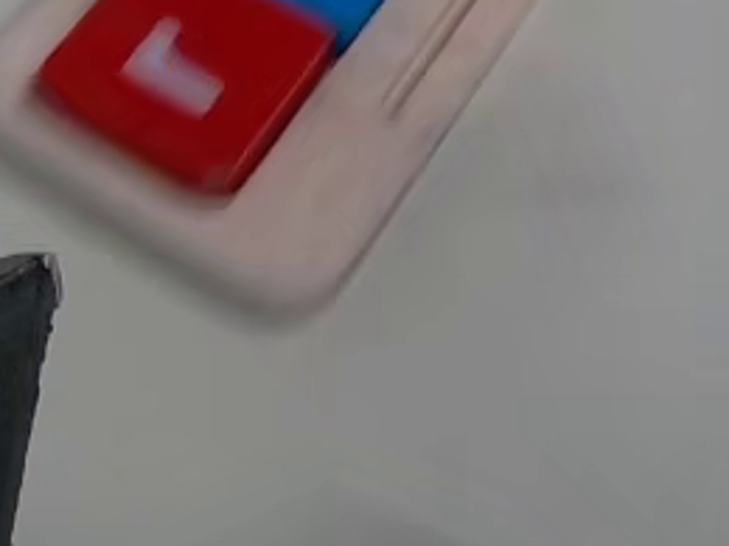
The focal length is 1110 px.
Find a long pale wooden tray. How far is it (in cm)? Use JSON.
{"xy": [276, 245], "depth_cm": 14.6}
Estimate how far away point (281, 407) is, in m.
0.138
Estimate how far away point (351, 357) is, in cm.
14.3
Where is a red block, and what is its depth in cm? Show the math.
Pixel: (189, 68)
Opposite edges: (94, 6), (283, 126)
Apparent size = √((283 - 94)² + (126 - 6)²) = 224 px
Actual size ≈ 3.1 cm
Distance = focal length · actual size / apparent size = 1110 · 3.1 / 224 = 15.4 cm
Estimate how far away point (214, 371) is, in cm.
13.9
